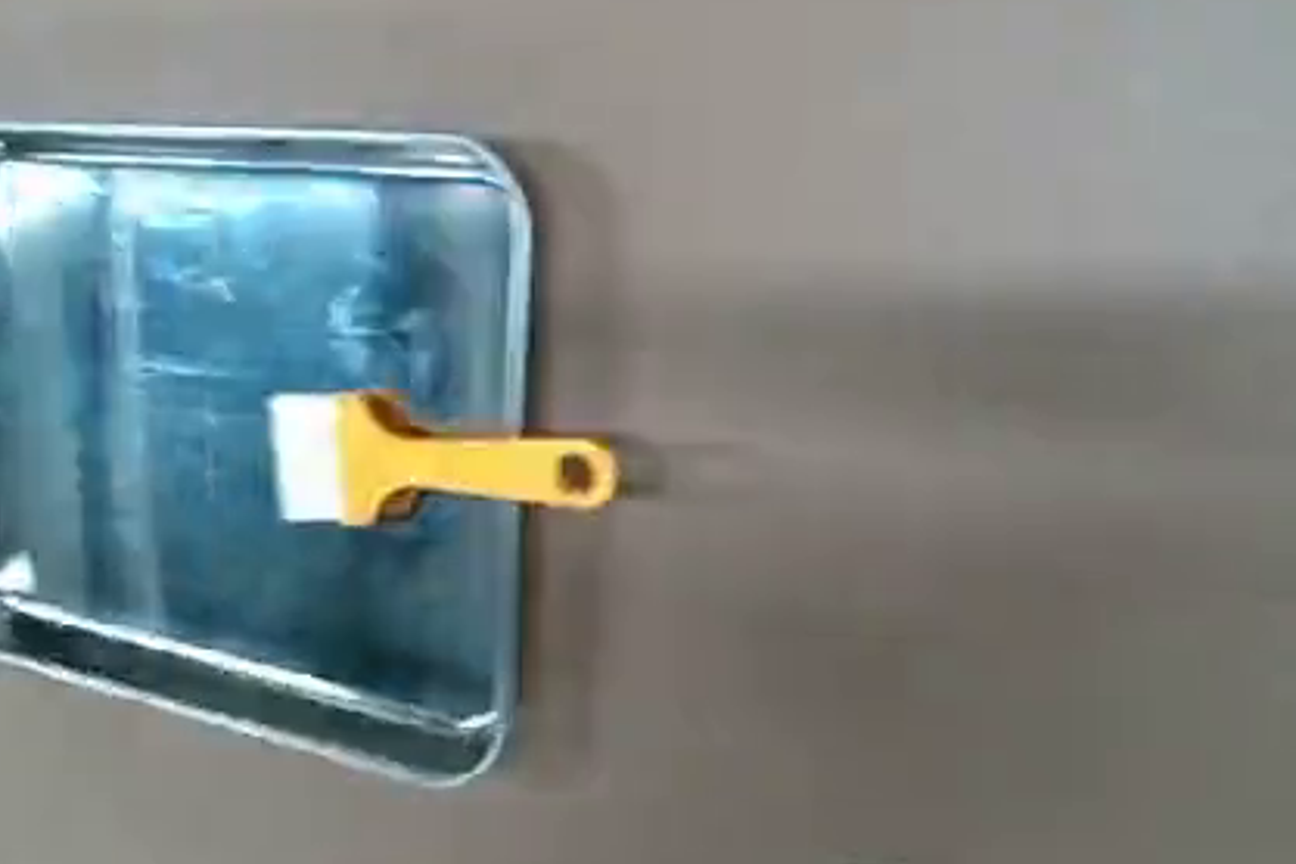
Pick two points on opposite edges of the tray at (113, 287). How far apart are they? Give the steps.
Real size ~ 20.6 cm
Opposite edges: (198, 715), (215, 128)
Size in pixels = sqrt((215 - 198)**2 + (715 - 128)**2) = 587 px
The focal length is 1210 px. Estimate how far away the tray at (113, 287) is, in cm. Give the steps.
Distance from the camera = focal length * real size / size in pixels = 1210 * 20.6 / 587 = 42.5 cm
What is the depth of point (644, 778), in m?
0.38
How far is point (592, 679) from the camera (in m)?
0.38
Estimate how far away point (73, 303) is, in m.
0.45
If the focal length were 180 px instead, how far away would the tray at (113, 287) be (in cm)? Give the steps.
Distance from the camera = focal length * real size / size in pixels = 180 * 20.6 / 587 = 6.3 cm
